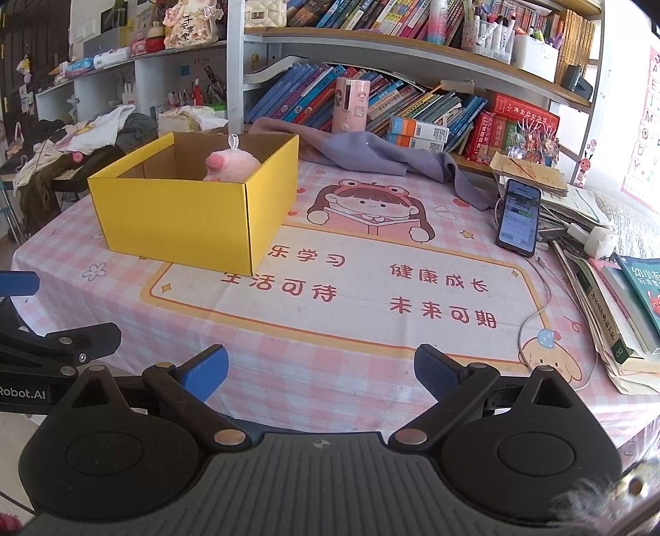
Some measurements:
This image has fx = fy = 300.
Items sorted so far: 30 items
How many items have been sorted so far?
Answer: 30 items have been sorted so far.
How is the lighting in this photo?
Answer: Bright, with a washed-out right side
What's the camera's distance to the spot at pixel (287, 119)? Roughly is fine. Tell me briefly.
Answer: Approximately 0.77 m.
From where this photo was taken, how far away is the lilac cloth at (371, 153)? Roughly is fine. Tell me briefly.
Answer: Around 0.62 m.
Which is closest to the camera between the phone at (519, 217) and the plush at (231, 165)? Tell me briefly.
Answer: The plush is nearer.
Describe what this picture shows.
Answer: A black robot gripper faces a desk with a pink checked cover, a yellow box holding a pink soft toy, a phone, and shelves full of books behind.
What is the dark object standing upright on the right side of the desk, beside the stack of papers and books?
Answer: It is a phone with its screen on.
